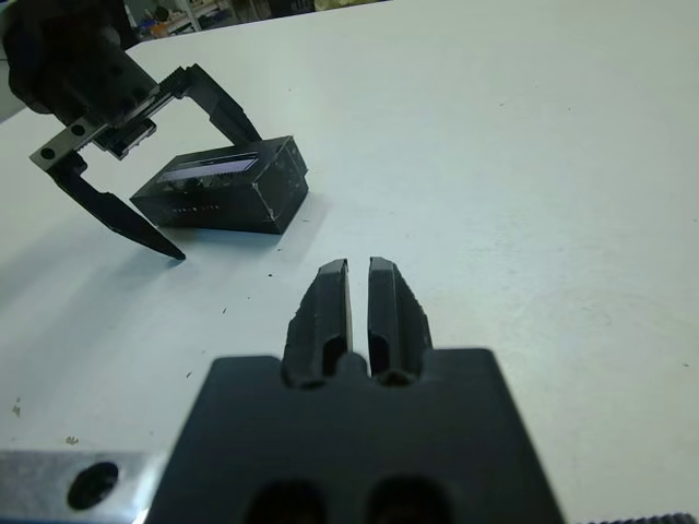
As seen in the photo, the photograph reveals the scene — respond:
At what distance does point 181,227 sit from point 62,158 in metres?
0.075

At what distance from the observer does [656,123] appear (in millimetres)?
215

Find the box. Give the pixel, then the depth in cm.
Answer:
(268, 203), 19.5 cm

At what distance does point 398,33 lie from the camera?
440 mm

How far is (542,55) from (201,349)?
1.288 feet

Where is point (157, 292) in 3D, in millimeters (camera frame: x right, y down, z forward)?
(-124, 7, 198)

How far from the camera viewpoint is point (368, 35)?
45.9 cm

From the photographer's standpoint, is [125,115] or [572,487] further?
[125,115]

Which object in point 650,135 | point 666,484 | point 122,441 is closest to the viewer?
point 666,484

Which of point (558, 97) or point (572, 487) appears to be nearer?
point (572, 487)

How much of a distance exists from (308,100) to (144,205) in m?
0.210

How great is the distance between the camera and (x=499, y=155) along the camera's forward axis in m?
0.223

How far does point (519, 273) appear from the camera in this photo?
0.159 metres

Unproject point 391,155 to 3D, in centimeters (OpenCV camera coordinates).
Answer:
(2.4, -9.6, 24.9)

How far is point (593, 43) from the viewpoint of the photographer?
0.310 m

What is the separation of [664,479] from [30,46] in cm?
32.4

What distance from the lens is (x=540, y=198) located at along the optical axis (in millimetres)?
190

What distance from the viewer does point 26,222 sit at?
29.6cm
